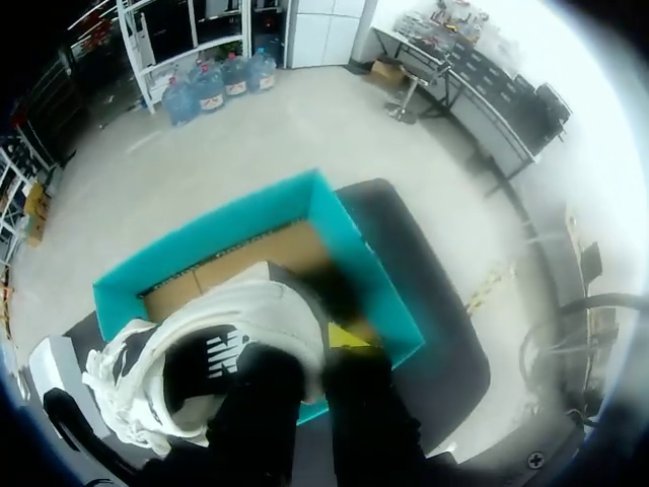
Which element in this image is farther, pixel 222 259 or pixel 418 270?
pixel 418 270

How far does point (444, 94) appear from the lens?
180.9cm

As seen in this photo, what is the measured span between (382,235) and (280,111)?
1.752 m

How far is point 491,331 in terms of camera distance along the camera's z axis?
3.941 ft

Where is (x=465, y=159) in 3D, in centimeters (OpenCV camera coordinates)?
(160.4, -93.2, 178.1)

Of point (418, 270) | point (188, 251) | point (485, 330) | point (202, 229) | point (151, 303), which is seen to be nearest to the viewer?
point (202, 229)

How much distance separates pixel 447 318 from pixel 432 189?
146.6 centimetres

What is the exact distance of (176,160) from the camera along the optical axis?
4.459ft

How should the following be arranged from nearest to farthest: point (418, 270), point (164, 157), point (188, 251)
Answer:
point (188, 251) → point (418, 270) → point (164, 157)

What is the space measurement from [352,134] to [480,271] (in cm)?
156.2

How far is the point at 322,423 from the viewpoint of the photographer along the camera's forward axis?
0.305 m

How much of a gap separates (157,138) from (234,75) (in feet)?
3.044

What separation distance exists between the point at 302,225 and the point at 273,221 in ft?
0.231

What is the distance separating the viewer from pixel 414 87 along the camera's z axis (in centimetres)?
146.1

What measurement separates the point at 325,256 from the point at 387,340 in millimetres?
194

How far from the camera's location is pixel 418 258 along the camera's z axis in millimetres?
444

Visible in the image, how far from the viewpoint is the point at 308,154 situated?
1.507 m

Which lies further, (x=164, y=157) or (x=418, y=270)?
(x=164, y=157)

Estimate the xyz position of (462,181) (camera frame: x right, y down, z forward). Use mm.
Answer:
(1397, -624, 1657)

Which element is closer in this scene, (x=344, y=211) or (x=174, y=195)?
(x=344, y=211)

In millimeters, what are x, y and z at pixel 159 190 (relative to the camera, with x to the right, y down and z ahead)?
(-1201, -422, 1265)

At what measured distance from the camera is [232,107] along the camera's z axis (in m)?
1.610

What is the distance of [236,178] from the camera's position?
4.501 feet
